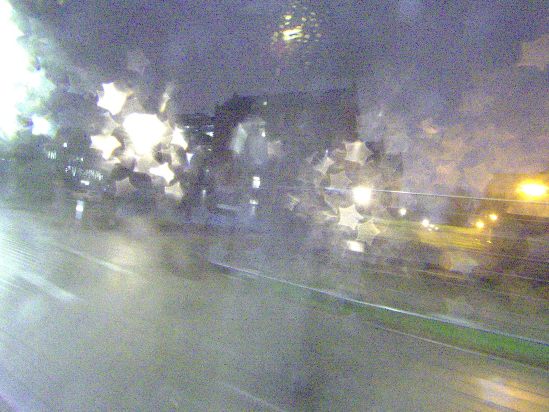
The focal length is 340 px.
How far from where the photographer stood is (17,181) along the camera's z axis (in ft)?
63.4

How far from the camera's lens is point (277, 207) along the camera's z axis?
7.09 ft

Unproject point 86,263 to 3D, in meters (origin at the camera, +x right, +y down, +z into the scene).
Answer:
(-4.15, 1.23, 7.29)

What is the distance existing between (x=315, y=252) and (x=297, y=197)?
12.6 metres

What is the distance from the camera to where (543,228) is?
11.2 meters

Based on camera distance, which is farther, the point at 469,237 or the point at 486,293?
the point at 469,237

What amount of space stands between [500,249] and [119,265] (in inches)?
468

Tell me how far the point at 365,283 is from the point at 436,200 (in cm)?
370

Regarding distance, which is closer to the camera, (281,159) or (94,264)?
(281,159)

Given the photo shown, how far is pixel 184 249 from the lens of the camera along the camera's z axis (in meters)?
11.9

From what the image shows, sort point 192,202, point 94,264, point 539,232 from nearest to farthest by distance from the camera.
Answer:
point 94,264 < point 539,232 < point 192,202

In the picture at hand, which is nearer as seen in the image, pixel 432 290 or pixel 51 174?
pixel 432 290

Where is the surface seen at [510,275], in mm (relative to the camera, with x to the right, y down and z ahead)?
(7807, 2222, 11489)

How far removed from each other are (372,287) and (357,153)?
267 inches

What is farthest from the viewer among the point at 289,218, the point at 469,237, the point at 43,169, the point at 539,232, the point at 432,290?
the point at 43,169

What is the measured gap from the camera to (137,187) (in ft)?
57.9

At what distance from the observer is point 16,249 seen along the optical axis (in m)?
7.73

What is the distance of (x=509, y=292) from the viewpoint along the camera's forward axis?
32.5ft

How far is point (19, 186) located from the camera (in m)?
19.4

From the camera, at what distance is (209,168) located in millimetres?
57231

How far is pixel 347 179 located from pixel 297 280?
273 inches

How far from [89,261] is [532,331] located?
338 inches

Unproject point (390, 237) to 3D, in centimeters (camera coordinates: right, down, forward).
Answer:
(449, 117, 1332)
